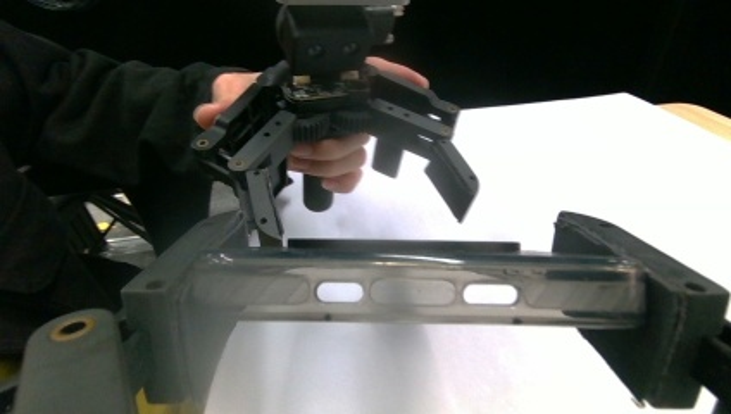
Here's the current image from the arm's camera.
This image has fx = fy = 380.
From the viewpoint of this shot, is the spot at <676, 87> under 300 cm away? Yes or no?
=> yes
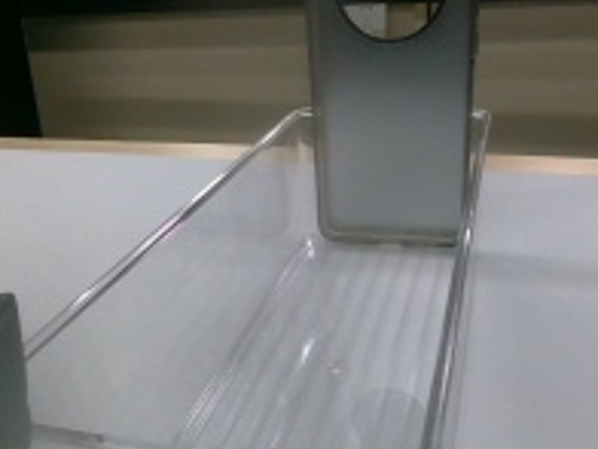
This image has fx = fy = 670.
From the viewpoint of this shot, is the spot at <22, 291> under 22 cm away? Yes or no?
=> no
